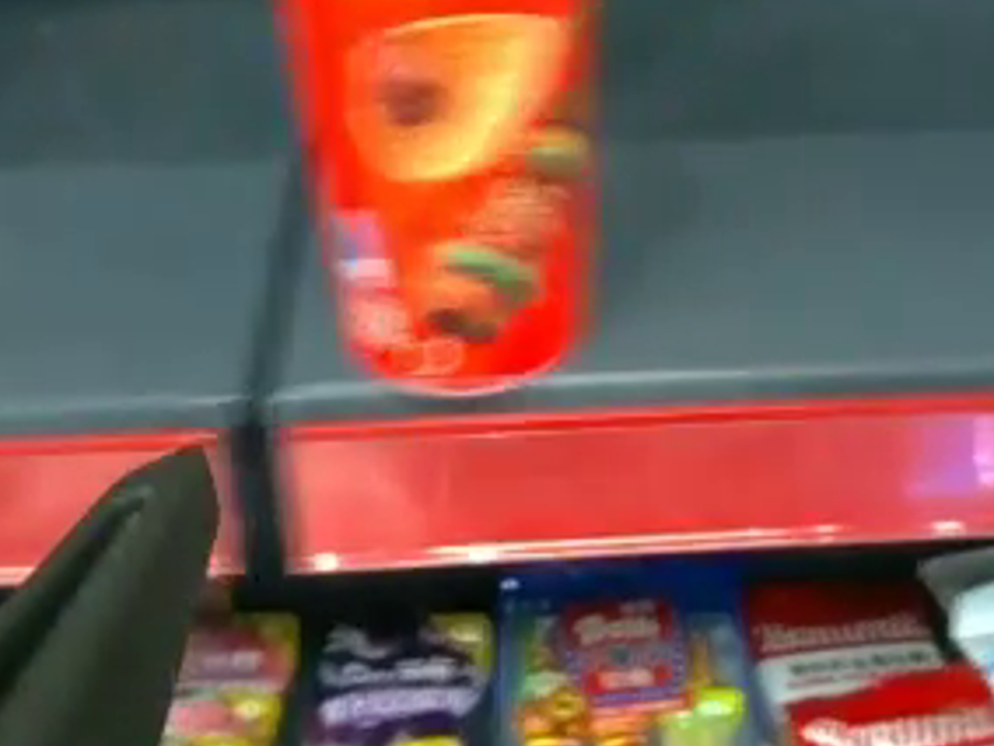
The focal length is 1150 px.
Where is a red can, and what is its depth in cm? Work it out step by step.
Position in the image: (442, 138)
Edges: (309, 145), (589, 145)
Apparent span = 589 − 309 = 280 px
Actual span ≈ 6.4 cm
Depth = focal length × actual span / apparent span = 1150 × 6.4 / 280 = 26.3 cm
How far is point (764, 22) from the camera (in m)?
0.469
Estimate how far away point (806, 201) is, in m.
0.368
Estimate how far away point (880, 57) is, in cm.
44.7
